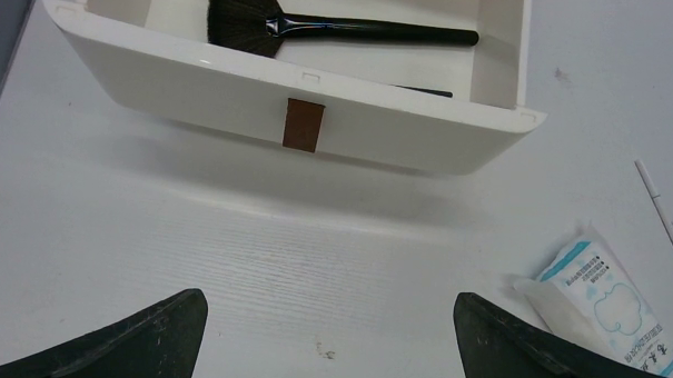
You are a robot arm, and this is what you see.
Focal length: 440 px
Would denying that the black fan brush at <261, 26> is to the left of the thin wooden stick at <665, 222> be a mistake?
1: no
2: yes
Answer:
2
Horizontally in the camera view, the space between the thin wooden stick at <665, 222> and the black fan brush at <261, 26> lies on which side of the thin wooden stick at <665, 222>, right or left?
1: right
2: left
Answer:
2
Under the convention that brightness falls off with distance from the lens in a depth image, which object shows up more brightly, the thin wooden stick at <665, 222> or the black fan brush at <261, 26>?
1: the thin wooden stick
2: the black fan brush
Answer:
2
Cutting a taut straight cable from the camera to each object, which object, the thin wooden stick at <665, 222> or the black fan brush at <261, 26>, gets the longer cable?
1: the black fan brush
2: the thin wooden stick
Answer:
2
